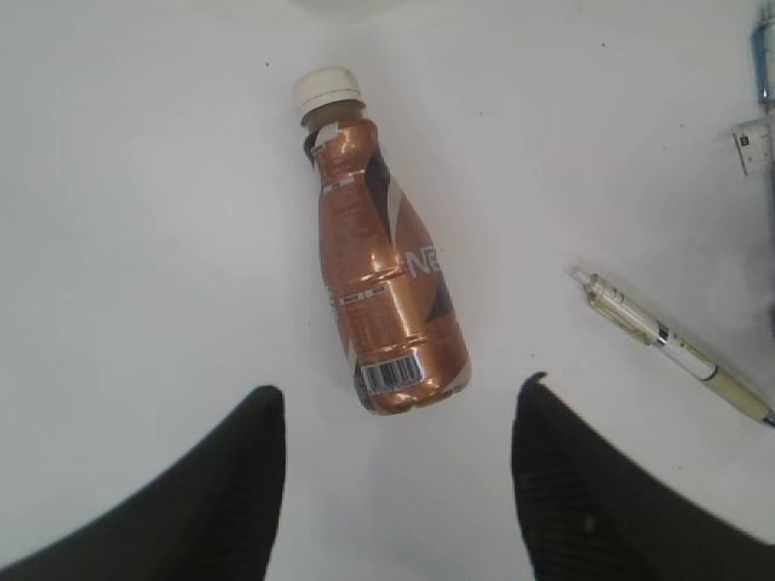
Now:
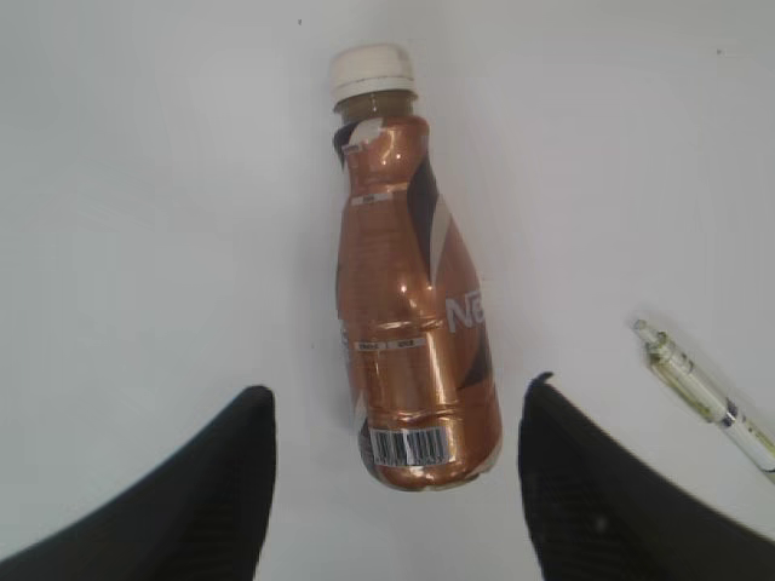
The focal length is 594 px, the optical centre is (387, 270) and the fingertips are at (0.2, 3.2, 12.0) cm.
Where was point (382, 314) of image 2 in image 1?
[357, 270]
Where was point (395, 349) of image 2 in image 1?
[371, 296]
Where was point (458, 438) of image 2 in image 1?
[430, 361]
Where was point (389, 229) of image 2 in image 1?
[354, 205]
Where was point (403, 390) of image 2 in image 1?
[382, 328]
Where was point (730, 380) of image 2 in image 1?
[656, 302]
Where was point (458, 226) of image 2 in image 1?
[409, 199]
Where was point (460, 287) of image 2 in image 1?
[416, 243]
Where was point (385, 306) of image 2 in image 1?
[358, 264]
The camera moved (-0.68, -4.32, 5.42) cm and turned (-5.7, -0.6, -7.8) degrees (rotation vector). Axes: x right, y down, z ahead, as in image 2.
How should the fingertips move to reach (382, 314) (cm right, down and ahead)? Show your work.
In image 1: (357, 270)
Lens distortion: small
With the camera's turn undone = (357, 270) rotated by (5.7, 0.6, 7.8) degrees = (367, 207)
Disparity in y = 207 - 314 = -107 px
Pixels from centre = 207 - 270 = -63 px
Depth = (focal length × move down - pixels from centre × move ahead) / disparity = (594 × (-4.32) - (-63) × 5.42) / (-107) = (-2566.08 - (-341.46)) / (-107) = -2224.62 / (-107) = 20.8 cm
Right of the camera = (x - centre x) × depth / focal length = (382 - 387) × 20.8 / 594 = -0.2 cm
Down from the camera = (y - centre y) × depth / focal length = (314 - 270) × 20.8 / 594 = 1.5 cm
Offset = (right, down, depth) - fingertips = (-0.2, 1.5, 20.8) - (0.2, 3.2, 12.0) = (-0.4, -1.7, 8.8) cm
Between the fingers? no
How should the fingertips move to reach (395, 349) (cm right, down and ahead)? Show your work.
In image 1: (371, 296)
Lens distortion: small
With the camera's turn undone = (371, 296) rotated by (5.7, 0.6, 7.8) degrees = (378, 235)
Disparity in y = 235 - 349 = -114 px
Pixels from centre = 235 - 270 = -35 px
Depth = (focal length × move down - pixels from centre × move ahead) / disparity = (594 × (-4.32) - (-35) × 5.42) / (-114) = (-2566.08 - (-189.7)) / (-114) = -2376.38 / (-114) = 20.8 cm
Right of the camera = (x - centre x) × depth / focal length = (395 - 387) × 20.8 / 594 = 0.3 cm
Down from the camera = (y - centre y) × depth / focal length = (349 - 270) × 20.8 / 594 = 2.8 cm
Offset = (right, down, depth) - fingertips = (0.3, 2.8, 20.8) - (0.2, 3.2, 12.0) = (0.1, -0.4, 8.8) cm
Between the fingers? no
